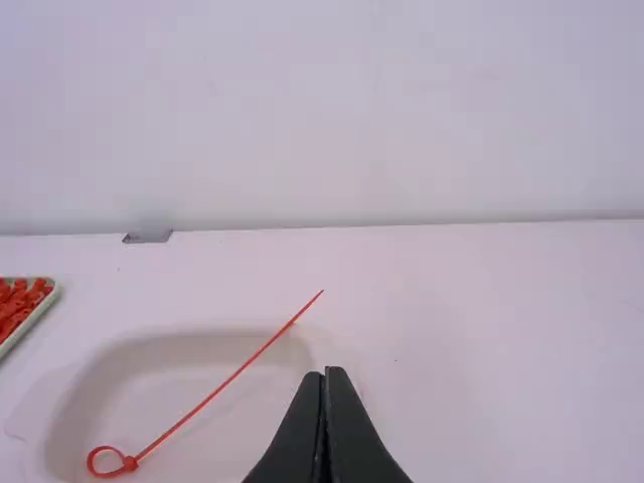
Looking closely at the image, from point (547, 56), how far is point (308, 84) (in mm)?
305

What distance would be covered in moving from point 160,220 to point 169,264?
4.77 inches

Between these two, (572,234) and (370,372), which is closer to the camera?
(370,372)

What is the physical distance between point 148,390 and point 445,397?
0.808ft

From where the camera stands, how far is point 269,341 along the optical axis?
1.158 feet

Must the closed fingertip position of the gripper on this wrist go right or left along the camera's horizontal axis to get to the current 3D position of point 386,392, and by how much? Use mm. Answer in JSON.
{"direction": "right", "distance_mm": 52}

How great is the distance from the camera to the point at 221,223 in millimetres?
597

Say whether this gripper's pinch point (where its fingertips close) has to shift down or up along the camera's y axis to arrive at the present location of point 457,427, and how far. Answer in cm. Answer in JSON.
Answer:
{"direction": "down", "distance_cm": 10.3}

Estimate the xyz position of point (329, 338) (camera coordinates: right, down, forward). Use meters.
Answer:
(0.006, 0.089, 0.381)

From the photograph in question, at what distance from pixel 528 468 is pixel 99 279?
0.47 m

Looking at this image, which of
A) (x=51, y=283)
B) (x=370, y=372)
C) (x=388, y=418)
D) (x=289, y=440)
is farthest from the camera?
(x=51, y=283)

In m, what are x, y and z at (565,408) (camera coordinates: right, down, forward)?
(0.192, 0.128, 0.310)

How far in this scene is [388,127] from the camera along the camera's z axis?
53.3 centimetres

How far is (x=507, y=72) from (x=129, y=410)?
1.839 feet

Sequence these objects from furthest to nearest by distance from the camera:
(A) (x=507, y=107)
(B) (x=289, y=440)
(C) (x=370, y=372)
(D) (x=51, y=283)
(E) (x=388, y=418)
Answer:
1. (A) (x=507, y=107)
2. (D) (x=51, y=283)
3. (C) (x=370, y=372)
4. (E) (x=388, y=418)
5. (B) (x=289, y=440)

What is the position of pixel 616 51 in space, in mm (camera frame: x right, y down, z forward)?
(369, -245, 493)

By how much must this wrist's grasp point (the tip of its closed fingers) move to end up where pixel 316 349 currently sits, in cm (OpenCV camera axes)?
(-0.6, 4.9, 22.6)

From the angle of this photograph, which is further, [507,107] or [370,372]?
[507,107]

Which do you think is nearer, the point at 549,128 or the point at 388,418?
the point at 388,418

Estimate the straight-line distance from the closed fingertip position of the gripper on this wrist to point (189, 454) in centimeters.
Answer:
23.9

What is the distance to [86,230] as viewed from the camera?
59.5cm

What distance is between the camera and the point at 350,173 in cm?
56.4

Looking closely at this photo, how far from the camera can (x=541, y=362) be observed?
1.151 feet

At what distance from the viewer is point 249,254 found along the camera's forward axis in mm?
518

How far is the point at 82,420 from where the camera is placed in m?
0.29

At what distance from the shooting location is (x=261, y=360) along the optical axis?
1.149 feet

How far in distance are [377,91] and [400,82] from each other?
3.1 centimetres
